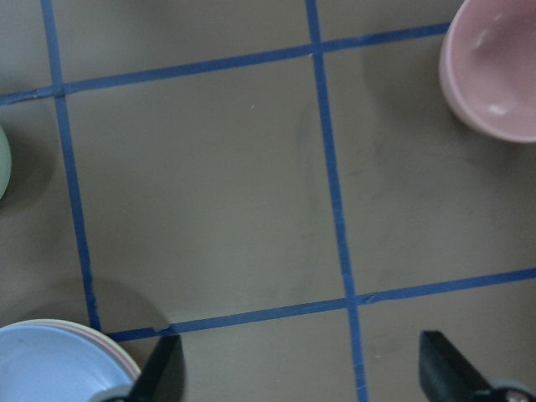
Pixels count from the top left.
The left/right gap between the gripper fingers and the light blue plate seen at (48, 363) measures twenty-two centimetres left.
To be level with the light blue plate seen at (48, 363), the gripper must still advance nineteen centimetres.
